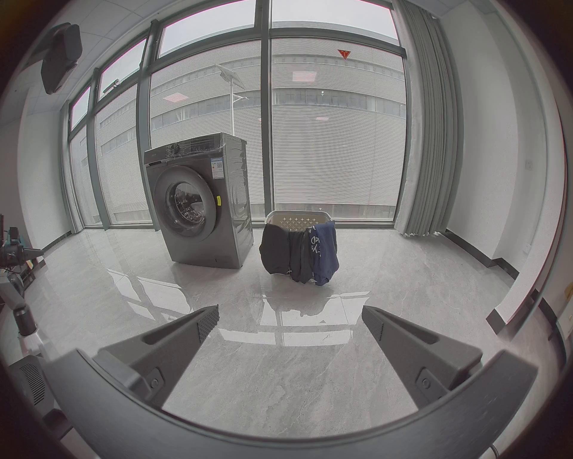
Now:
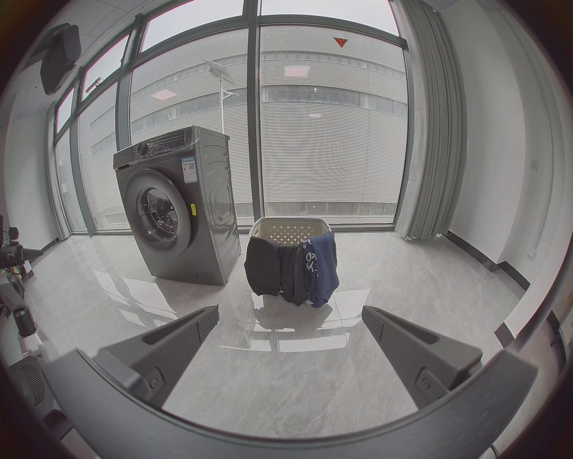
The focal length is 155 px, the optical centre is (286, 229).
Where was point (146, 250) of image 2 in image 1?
[171, 237]
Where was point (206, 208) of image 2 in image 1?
[229, 200]
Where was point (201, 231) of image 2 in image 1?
[224, 220]
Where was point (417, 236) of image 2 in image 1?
[414, 233]
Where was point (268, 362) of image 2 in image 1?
[277, 328]
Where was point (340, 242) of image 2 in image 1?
[342, 236]
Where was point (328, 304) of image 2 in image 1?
[329, 284]
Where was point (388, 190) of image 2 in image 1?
[388, 190]
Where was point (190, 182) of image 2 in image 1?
[218, 178]
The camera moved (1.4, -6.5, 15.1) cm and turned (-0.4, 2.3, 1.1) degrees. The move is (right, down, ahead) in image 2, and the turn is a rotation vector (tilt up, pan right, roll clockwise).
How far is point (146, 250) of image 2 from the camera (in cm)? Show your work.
In image 1: (171, 237)
Lens distortion: too large to triangulate
Depth ≈ 74.3 cm
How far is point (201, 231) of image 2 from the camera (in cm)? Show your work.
In image 1: (224, 220)
Lens distortion: too large to triangulate
Depth ≈ 67.8 cm
